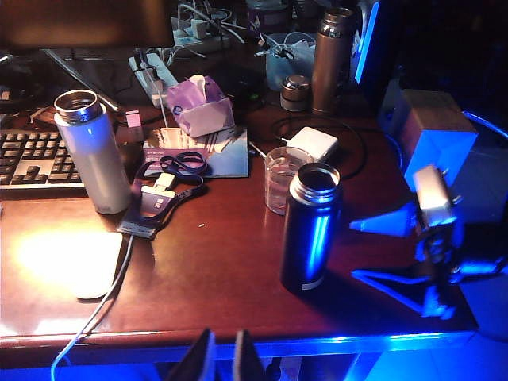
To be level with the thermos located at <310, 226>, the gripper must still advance 11 inches.
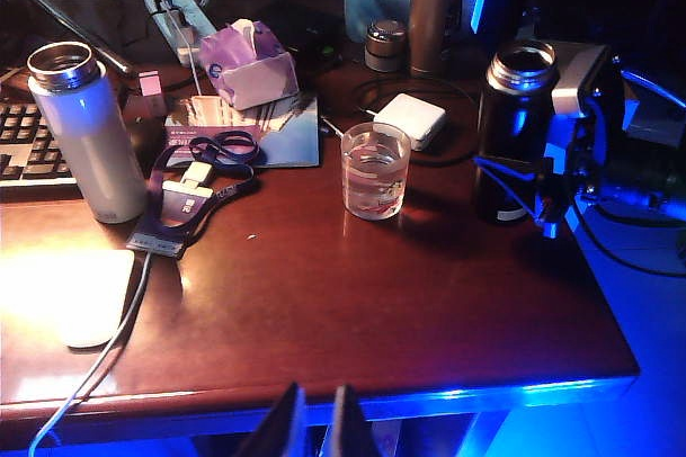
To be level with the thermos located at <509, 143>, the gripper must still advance 14 inches.
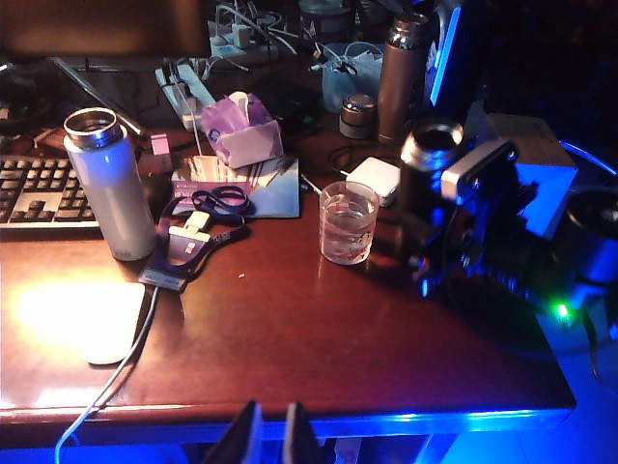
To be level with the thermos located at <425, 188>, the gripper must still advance 13 inches.
